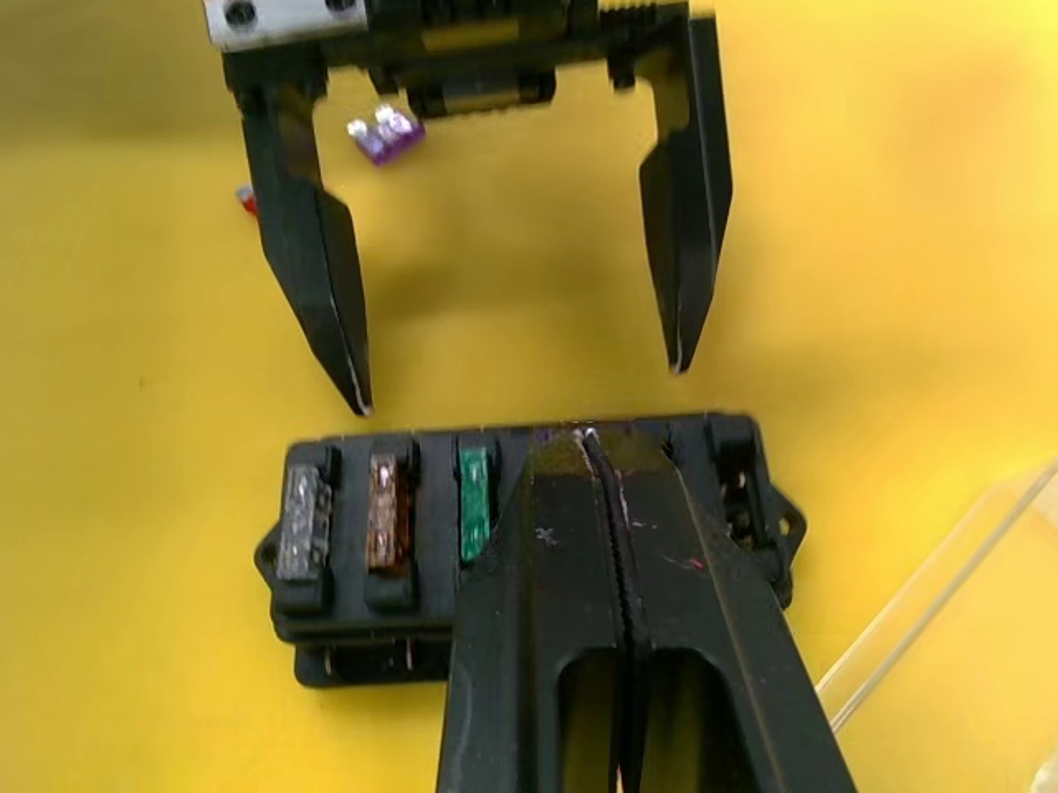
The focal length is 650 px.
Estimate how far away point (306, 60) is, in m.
0.132
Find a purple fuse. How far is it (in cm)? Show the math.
Location: (382, 132)
Opposite edges: (374, 113), (401, 153)
Apparent span = sqrt((401 - 374)^2 + (153 - 113)^2) = 48 px
Physical span: about 1.5 cm
Distance = focal length * physical span / apparent span = 650 * 1.5 / 48 = 20.3 cm
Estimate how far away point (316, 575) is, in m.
0.115
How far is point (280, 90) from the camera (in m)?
0.133
